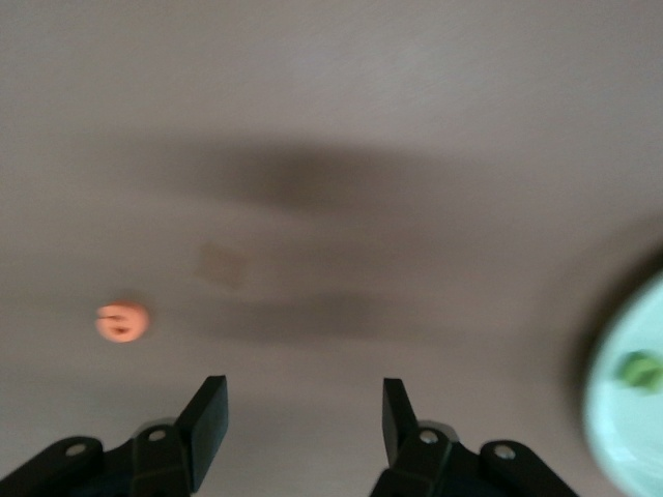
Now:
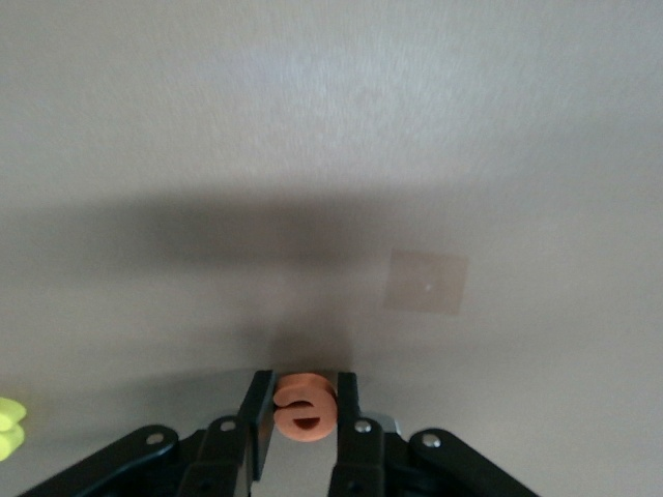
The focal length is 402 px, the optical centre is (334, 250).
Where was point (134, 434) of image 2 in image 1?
on the gripper
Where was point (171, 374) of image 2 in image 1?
[52, 279]
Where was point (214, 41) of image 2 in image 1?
[109, 85]
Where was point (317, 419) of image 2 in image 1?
[130, 330]
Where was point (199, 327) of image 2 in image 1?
[74, 255]
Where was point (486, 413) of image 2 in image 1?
[245, 357]
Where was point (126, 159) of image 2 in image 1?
[43, 141]
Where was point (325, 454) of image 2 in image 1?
[141, 354]
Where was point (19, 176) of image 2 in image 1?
out of view
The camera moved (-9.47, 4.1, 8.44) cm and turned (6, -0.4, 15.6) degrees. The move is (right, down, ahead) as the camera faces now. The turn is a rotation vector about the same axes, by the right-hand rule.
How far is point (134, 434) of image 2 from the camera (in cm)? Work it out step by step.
Match in image 1: it moves with the camera, so can't triangulate
Estimated depth ~ 11.1 cm
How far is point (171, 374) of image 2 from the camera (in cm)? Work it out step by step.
Match in image 1: (52, 279)
Lens distortion: small
Without the rotation = (52, 279) rotated by (-6, 0.4, -15.6) degrees = (74, 397)
Parallax in x = 74 - 171 = -97 px
Pixels from centre = 74 - 334 = -260 px
Depth = (focal length * move right - pixels from centre * move ahead) / parallax = (402 * (-9.47) - (-260) * 8.44) / (-97) = (-3806.94 - (-2194.4)) / (-97) = -1612.54 / (-97) = 16.6 cm
